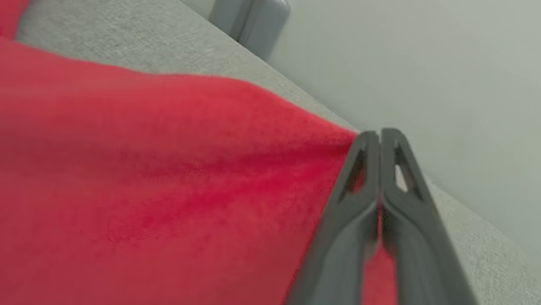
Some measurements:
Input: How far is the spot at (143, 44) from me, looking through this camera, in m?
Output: Roughly 0.260 metres from the viewpoint.
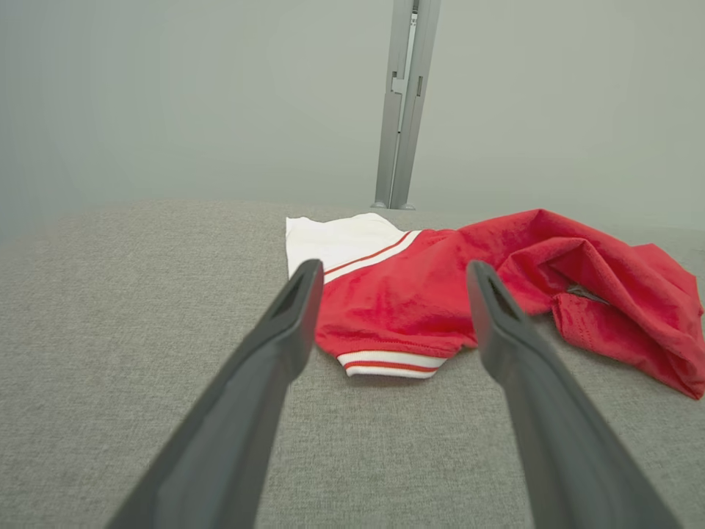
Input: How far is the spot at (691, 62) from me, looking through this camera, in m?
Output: Roughly 0.625 metres from the viewpoint.
